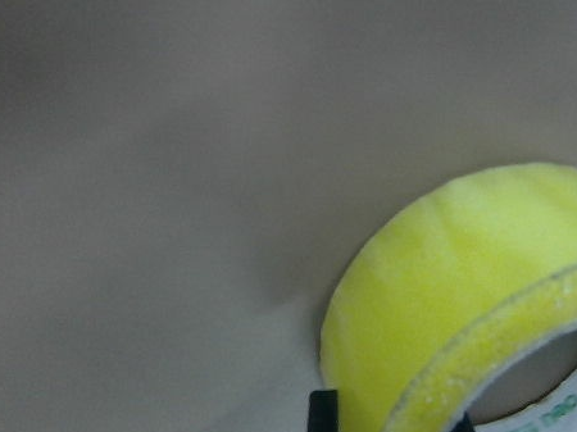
The camera sees the tape at <462, 281> at a depth of 12 cm.
The distance from the camera to the spot at <141, 346> comes out to 17 cm.
The spot at <53, 221> sits 15 cm from the camera.
From where the picture was taken, the spot at <377, 307> is about 14 cm away.
Along the camera's viewing axis, the spot at <141, 321> is 16 cm out.
A straight line from the spot at <451, 150> to the spot at <377, 307> would be 5 cm long.
Of the spot at <99, 410> and the spot at <349, 414>, the one nearer the lens is the spot at <349, 414>.
